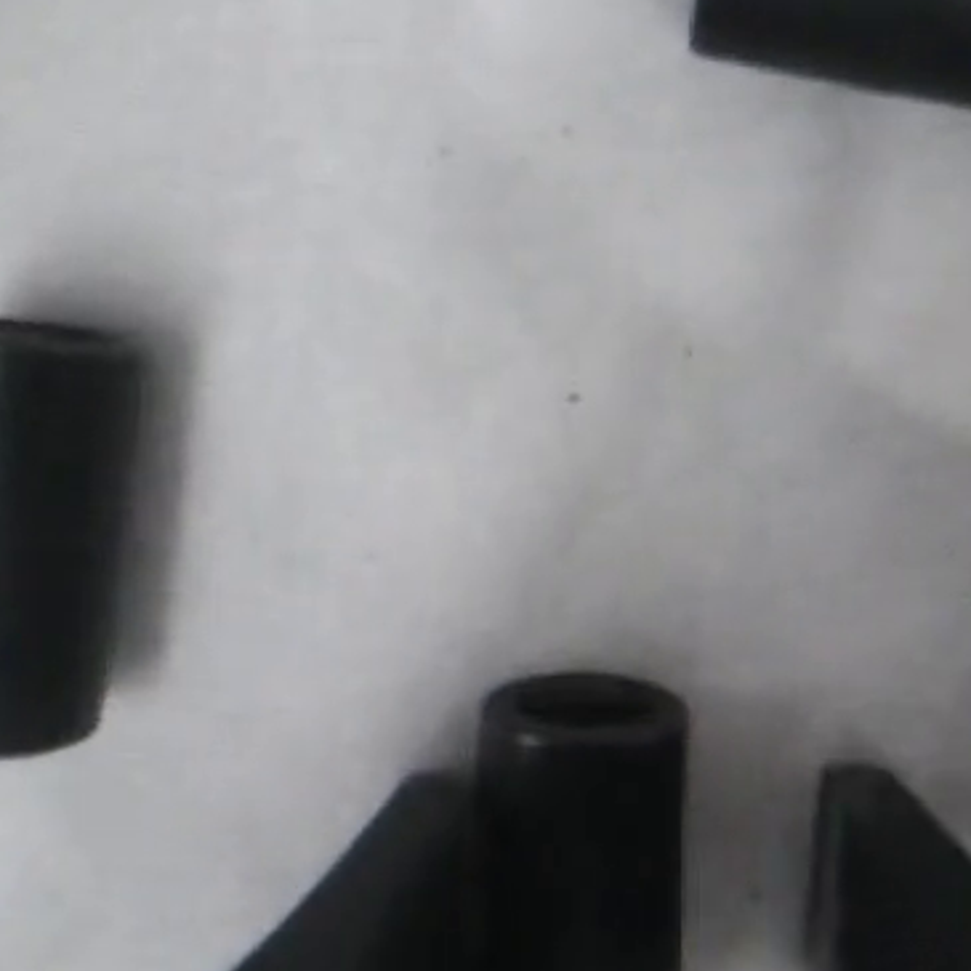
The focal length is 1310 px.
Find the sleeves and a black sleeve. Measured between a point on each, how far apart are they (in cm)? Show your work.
Sleeves: at (6, 533), depth ~ 10.0 cm
Black sleeve: at (581, 903), depth ~ 10.4 cm
Difference in the image plane ~ 5.2 cm
Depth difference = 10.4 - 10.0 = 0.4 cm
Straight-line distance = sqrt(difference in the image plane**2 + depth difference**2) = sqrt(5.2**2 + 0.4**2) = 5.2 cm
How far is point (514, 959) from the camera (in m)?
0.105
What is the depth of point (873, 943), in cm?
9.6
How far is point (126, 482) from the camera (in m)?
0.108
